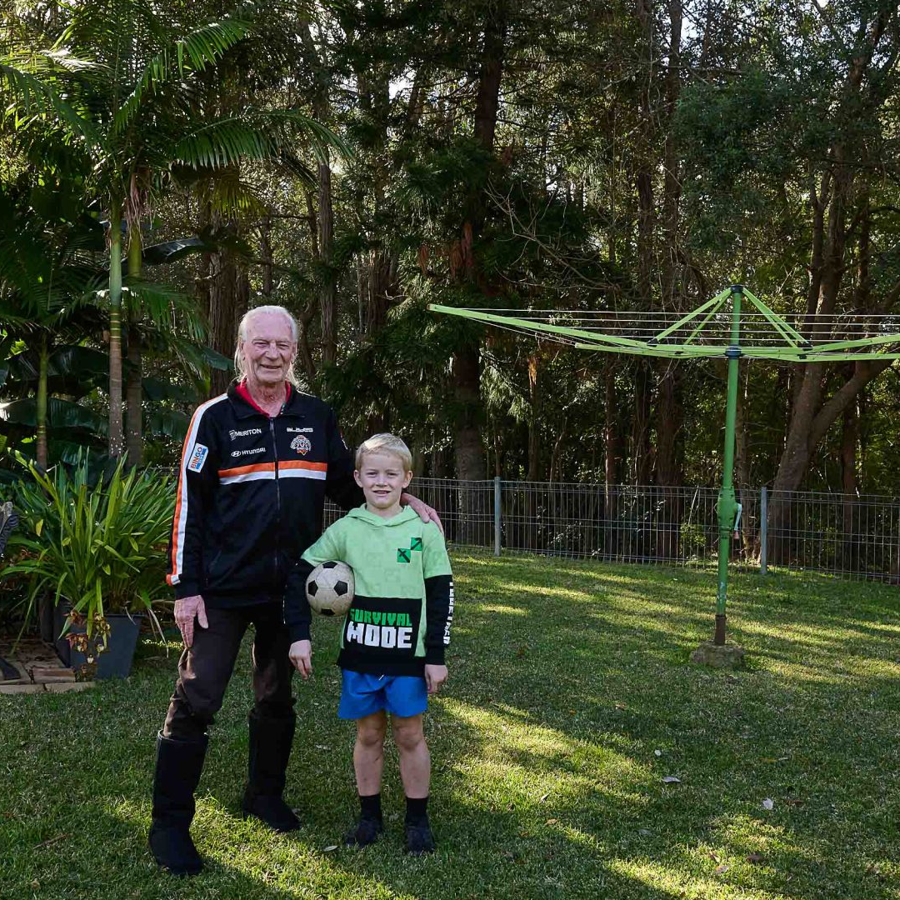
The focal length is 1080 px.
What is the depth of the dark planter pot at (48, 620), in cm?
716.4
